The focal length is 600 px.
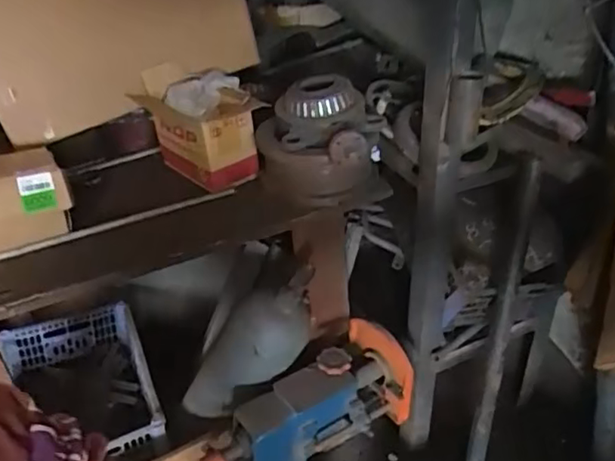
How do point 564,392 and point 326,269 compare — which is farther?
point 564,392

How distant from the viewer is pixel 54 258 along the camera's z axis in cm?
96.1

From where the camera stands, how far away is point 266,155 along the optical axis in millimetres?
1024

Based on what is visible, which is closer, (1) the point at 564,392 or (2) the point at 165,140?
(2) the point at 165,140

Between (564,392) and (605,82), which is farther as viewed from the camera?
(564,392)

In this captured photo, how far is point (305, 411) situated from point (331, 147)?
0.492 metres

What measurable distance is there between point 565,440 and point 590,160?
3.256 ft

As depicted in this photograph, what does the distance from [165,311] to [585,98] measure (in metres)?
1.183

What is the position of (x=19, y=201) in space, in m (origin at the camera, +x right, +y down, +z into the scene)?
(-0.444, -0.045, 0.918)

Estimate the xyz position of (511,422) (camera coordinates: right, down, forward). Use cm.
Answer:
(62.5, 58.8, 182.9)

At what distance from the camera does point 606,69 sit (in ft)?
3.759

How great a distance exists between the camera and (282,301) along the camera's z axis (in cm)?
109.5

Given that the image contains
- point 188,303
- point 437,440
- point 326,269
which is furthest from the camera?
point 188,303

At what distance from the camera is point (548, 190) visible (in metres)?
1.123

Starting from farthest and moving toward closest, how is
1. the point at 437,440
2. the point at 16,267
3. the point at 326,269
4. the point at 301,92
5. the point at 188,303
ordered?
the point at 188,303, the point at 437,440, the point at 326,269, the point at 301,92, the point at 16,267

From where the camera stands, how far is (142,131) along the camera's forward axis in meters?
1.202

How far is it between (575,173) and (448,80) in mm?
308

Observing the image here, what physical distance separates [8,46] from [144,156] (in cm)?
31.2

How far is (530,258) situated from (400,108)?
1.390ft

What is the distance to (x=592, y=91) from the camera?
3.878ft

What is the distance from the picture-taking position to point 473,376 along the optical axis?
137.4 centimetres

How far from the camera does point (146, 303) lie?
5.528ft

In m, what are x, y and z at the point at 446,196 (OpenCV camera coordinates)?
(0.257, -0.064, 1.106)
